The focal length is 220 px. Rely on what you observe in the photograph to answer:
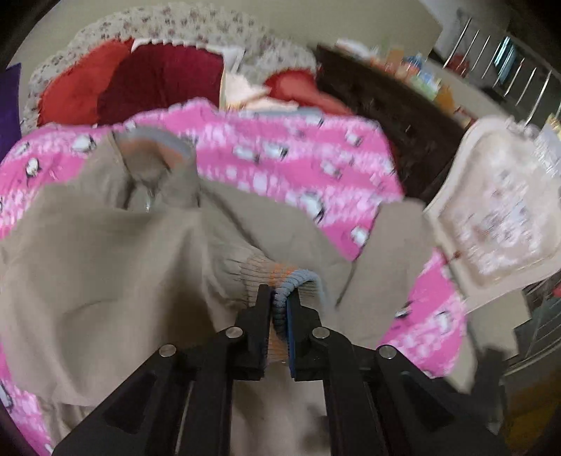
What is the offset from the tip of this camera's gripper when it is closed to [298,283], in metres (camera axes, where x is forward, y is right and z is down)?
(-0.022, 0.009, -0.010)

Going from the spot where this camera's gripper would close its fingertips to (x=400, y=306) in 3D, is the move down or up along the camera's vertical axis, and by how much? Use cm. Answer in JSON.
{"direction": "down", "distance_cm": 7.2}

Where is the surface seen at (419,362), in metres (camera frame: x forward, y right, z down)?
(0.254, 0.228, 0.211)

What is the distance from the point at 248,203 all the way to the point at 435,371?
0.411 m

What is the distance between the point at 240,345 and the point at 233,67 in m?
0.813

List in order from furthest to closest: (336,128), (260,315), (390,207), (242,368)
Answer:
(336,128) > (390,207) > (260,315) > (242,368)

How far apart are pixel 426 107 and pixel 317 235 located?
710 mm

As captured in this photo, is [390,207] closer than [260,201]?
No

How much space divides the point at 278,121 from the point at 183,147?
344 millimetres

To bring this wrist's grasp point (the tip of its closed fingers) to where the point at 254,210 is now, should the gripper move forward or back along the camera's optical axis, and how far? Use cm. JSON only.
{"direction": "forward", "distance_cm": 10.3}

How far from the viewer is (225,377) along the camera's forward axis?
5.4cm

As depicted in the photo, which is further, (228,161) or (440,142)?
(440,142)

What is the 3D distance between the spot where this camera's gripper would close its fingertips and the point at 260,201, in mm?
135

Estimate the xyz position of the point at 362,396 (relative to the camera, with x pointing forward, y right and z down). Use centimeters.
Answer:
(4.5, 2.3, 4.6)

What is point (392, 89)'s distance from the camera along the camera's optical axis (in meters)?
0.624

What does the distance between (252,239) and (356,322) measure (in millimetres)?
162

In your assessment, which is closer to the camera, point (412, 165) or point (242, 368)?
point (242, 368)

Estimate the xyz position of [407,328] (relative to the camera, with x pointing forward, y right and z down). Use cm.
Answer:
(28.6, 20.9, 15.3)

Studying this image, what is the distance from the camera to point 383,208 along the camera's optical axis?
0.384 m

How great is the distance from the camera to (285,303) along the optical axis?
0.102m

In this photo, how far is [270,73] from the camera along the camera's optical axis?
27.04 inches

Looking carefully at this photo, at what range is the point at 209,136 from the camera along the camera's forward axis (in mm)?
318

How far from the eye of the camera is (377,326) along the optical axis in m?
0.242

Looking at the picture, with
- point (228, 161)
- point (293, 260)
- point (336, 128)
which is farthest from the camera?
point (336, 128)

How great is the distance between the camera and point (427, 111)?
53.1 centimetres

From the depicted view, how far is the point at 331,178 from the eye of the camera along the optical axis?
37.8 centimetres

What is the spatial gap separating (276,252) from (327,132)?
39.7 centimetres
